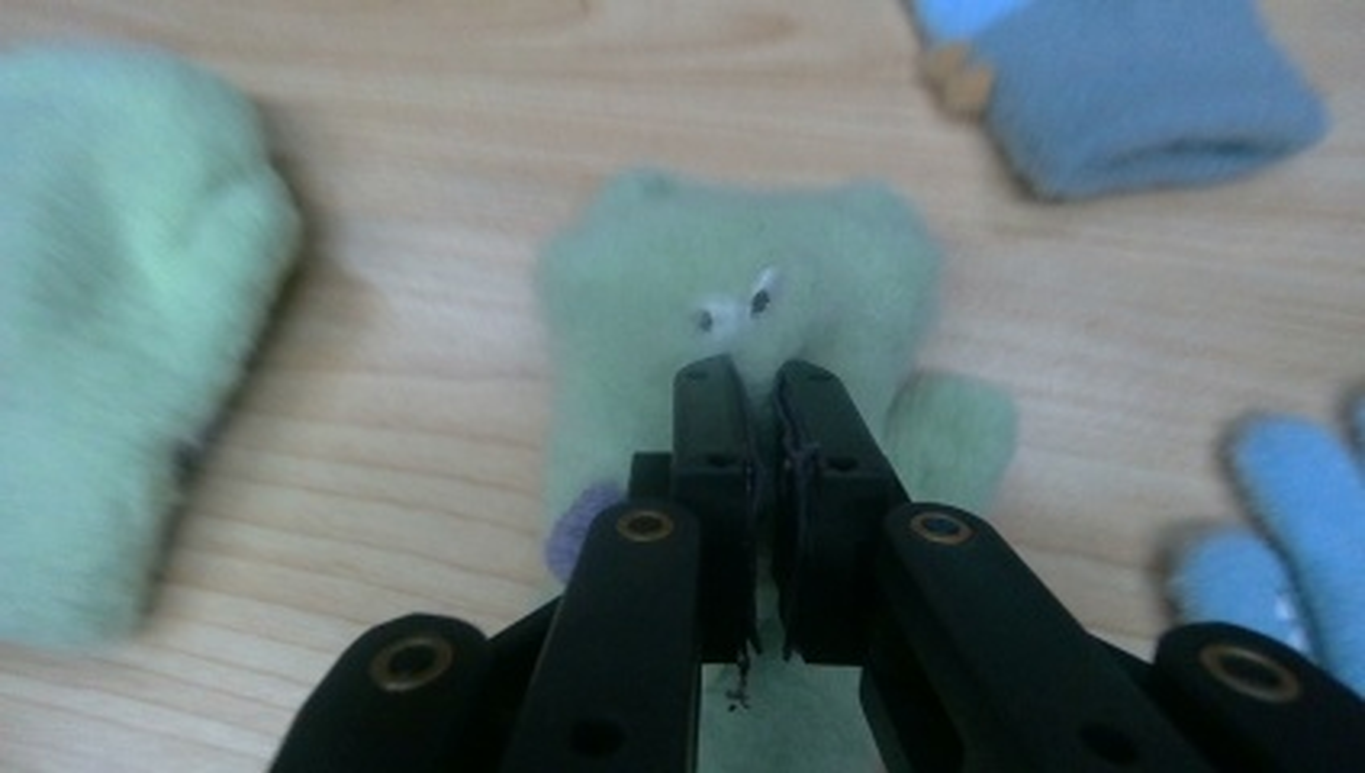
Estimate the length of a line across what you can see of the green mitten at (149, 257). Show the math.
Actual size ≈ 10.1 cm
Edge pixels: (149, 53), (149, 581)
Size in pixels = 581 − 53 = 528 px
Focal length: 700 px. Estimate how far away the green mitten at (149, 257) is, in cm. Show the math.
Depth = focal length × actual size ÷ size in pixels = 700 × 10.1 ÷ 528 = 13.4 cm
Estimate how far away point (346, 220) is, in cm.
15.2
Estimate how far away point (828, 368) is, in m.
0.105
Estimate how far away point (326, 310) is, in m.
0.145
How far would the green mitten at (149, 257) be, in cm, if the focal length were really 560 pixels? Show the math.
Depth = focal length × actual size ÷ size in pixels = 560 × 10.1 ÷ 528 = 10.7 cm
